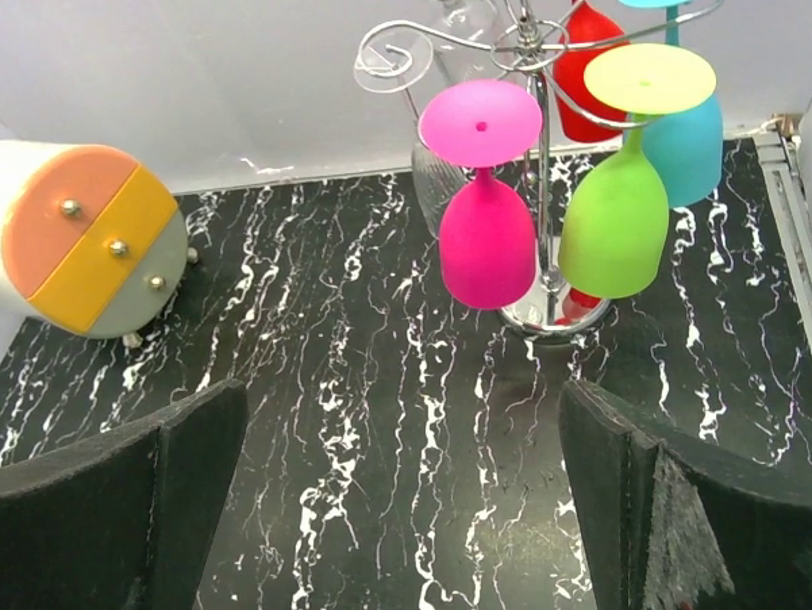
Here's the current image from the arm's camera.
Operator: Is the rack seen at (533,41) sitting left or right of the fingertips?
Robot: right
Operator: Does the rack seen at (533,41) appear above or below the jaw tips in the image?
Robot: above
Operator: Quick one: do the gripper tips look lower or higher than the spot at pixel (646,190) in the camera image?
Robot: lower
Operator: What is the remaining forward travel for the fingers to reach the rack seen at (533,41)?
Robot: approximately 311 mm
